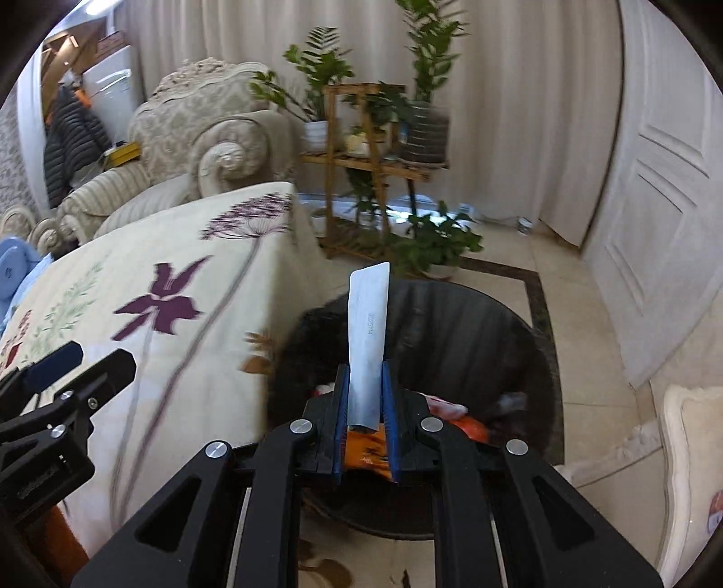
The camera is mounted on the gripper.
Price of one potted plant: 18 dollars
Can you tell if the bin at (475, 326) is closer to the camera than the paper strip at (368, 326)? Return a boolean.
false

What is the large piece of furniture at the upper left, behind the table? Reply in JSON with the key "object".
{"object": "armchair"}

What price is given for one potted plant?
18 dollars

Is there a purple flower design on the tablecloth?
Yes, the tablecloth has a purple flower design on it.

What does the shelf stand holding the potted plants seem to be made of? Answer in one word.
Wood

